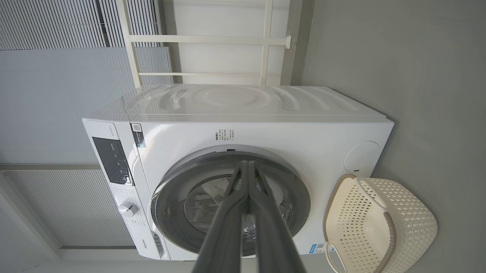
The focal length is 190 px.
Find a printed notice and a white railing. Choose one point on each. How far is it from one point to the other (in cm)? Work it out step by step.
Printed notice: at (225, 134), depth ~ 45.2 cm
White railing: at (265, 41), depth ~ 102.0 cm
Difference across the image ~ 54.1 cm
Depth difference = 102.0 - 45.2 = 56.8 cm
Distance = sqrt(difference across the image**2 + depth difference**2) = sqrt(54.1**2 + 56.8**2) = 78.4 cm
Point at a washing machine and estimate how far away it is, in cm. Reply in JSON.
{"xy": [174, 134], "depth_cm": 44.4}
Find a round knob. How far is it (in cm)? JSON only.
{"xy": [127, 209], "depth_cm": 54.5}
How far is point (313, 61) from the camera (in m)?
0.978
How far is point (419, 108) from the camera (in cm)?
41.5
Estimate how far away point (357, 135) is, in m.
0.474
